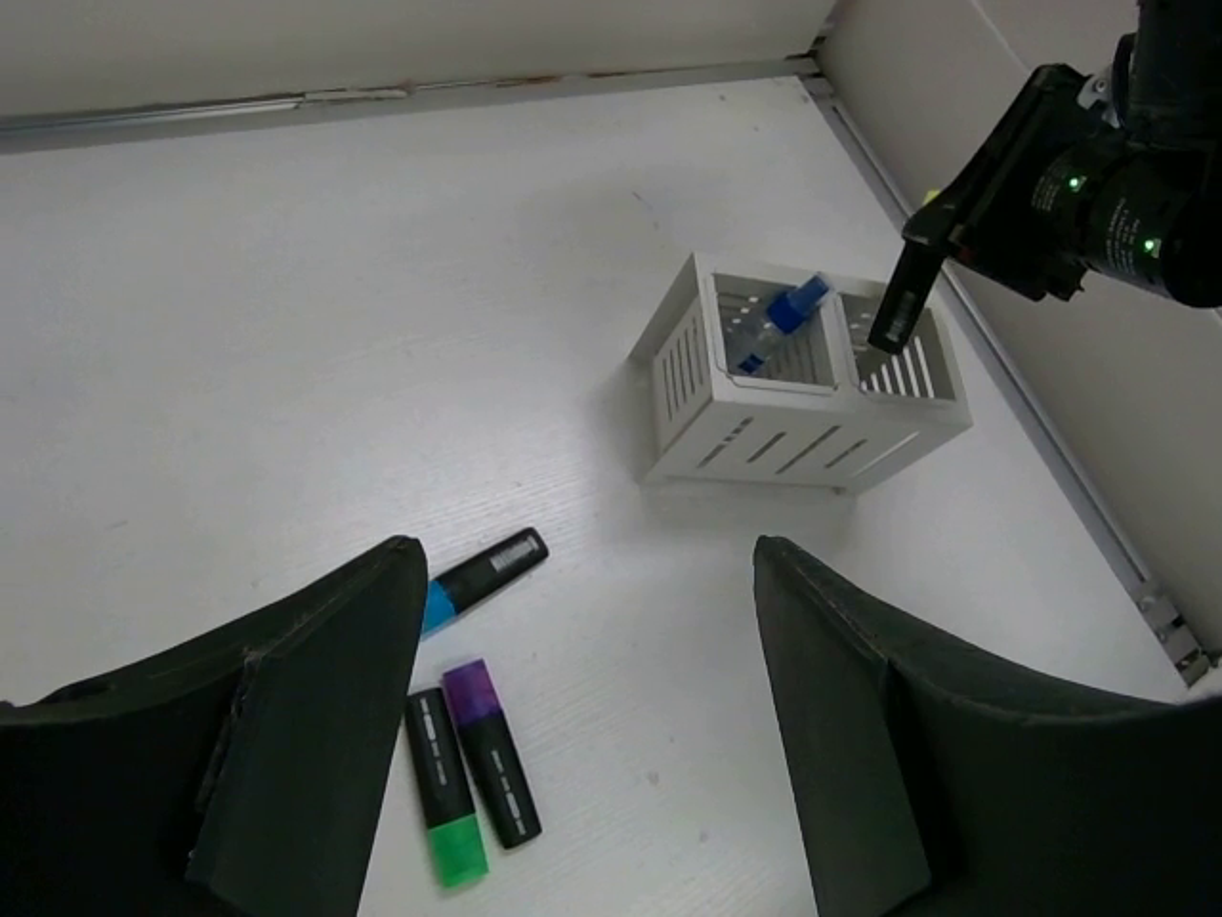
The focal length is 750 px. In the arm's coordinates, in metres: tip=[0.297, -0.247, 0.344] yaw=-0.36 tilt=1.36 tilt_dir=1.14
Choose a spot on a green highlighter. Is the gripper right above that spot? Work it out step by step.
Green highlighter: at (447, 803)
Going straight down, the gripper lands at: (434, 736)
Gap right in the picture ≈ 0.010 m
Gap up in the picture ≈ -0.035 m
Picture right, in the arm's axes = (cos(yaw), sin(yaw)) = (cos(-0.36), sin(-0.36)) = (0.936, -0.352)
Picture up, in the arm's axes = (-sin(yaw), cos(yaw)) = (0.352, 0.936)
Move = gap right * picture right + gap up * picture up = 0.010 * (0.936, -0.352) + (-0.035) * (0.352, 0.936) = (-0.003, -0.036) m
Target = tip + move = (0.297, -0.247) + (-0.003, -0.036) = (0.294, -0.283) m
Distance to move = sqrt((-0.003)^2 + (-0.036)^2) = 0.036 m
Lined up (within 0.02 m)? 0.036 >= 0.02, so no
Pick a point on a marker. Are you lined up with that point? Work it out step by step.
Marker: at (493, 763)
Going straight down, the gripper lands at: (434, 736)
Gap right in the picture ≈ 0.034 m
Gap up in the picture ≈ -0.014 m
Picture right, in the arm's axes = (cos(yaw), sin(yaw)) = (cos(-0.36), sin(-0.36)) = (0.936, -0.352)
Picture up, in the arm's axes = (-sin(yaw), cos(yaw)) = (0.352, 0.936)
Move = gap right * picture right + gap up * picture up = 0.034 * (0.936, -0.352) + (-0.014) * (0.352, 0.936) = (0.027, -0.025) m
Target = tip + move = (0.297, -0.247) + (0.027, -0.025) = (0.324, -0.272) m
Distance to move = sqrt(0.027^2 + (-0.025)^2) = 0.037 m
Lined up (within 0.02 m)? 0.037 >= 0.02, so no
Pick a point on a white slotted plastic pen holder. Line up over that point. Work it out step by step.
White slotted plastic pen holder: at (833, 415)
Going straight down, the gripper lands at: (434, 736)
Gap right in the picture ≈ 0.207 m
Gap up in the picture ≈ 0.176 m
Picture right, in the arm's axes = (cos(yaw), sin(yaw)) = (cos(-0.36), sin(-0.36)) = (0.936, -0.352)
Picture up, in the arm's axes = (-sin(yaw), cos(yaw)) = (0.352, 0.936)
Move = gap right * picture right + gap up * picture up = 0.207 * (0.936, -0.352) + 0.176 * (0.352, 0.936) = (0.256, 0.092) m
Target = tip + move = (0.297, -0.247) + (0.256, 0.092) = (0.553, -0.155) m
Distance to move = sqrt(0.256^2 + 0.092^2) = 0.272 m
Lined up before the move (within 0.02 m)? 0.272 >= 0.02, so no
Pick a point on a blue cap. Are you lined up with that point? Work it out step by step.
Blue cap: at (791, 306)
Going straight down, the gripper lands at: (434, 736)
Gap right in the picture ≈ 0.186 m
Gap up in the picture ≈ 0.250 m
Picture right, in the arm's axes = (cos(yaw), sin(yaw)) = (cos(-0.36), sin(-0.36)) = (0.936, -0.352)
Picture up, in the arm's axes = (-sin(yaw), cos(yaw)) = (0.352, 0.936)
Move = gap right * picture right + gap up * picture up = 0.186 * (0.936, -0.352) + 0.250 * (0.352, 0.936) = (0.262, 0.169) m
Target = tip + move = (0.297, -0.247) + (0.262, 0.169) = (0.559, -0.078) m
Distance to move = sqrt(0.262^2 + 0.169^2) = 0.312 m
Lined up (within 0.02 m)? 0.312 >= 0.02, so no
